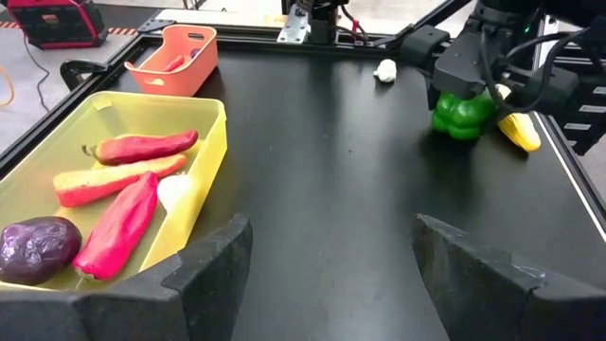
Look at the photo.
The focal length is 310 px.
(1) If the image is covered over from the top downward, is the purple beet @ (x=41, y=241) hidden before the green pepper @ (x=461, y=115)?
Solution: no
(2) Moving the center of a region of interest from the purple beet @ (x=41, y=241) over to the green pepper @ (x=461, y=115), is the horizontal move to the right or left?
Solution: right
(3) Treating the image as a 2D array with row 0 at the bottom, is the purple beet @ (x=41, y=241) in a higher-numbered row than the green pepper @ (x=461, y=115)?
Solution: no
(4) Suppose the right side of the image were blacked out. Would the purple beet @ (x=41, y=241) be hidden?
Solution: no
